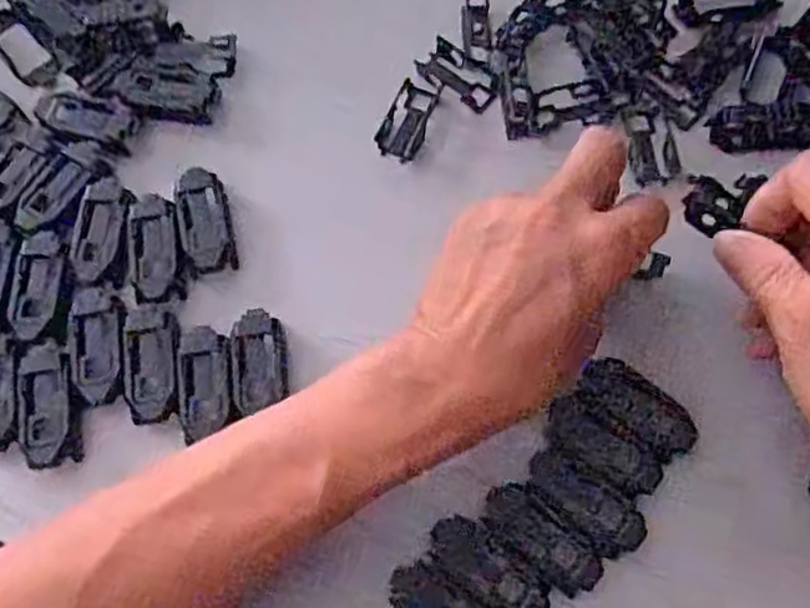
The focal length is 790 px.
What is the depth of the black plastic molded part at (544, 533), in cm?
31.6
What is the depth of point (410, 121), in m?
0.37
